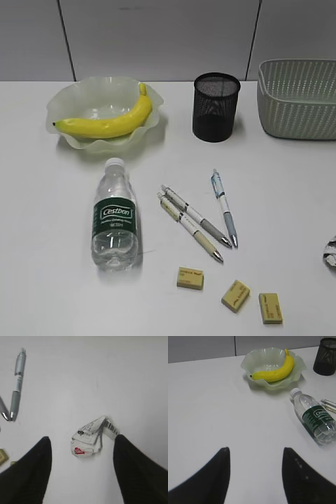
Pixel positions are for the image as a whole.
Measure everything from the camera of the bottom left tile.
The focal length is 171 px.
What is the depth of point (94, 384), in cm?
30.0
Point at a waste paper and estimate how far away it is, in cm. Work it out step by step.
Location: (91, 435)
Opposite edges: (71, 451), (112, 424)
Size in pixels = √((112 − 71)² + (451 − 424)²) = 49 px
Actual size ≈ 7.7 cm
Distance = focal length × actual size ÷ size in pixels = 171 × 7.7 ÷ 49 = 26.9 cm
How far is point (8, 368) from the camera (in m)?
0.326
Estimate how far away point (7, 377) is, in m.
0.322
